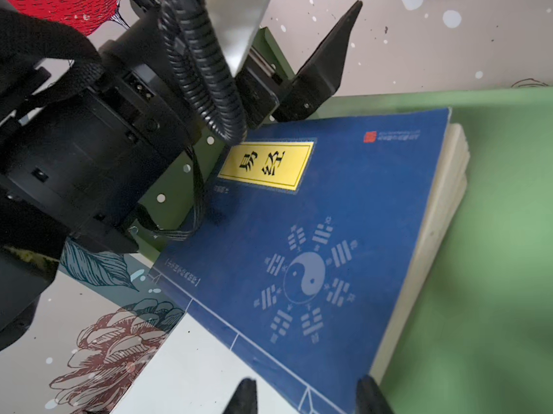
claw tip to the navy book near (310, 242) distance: 7.9 cm
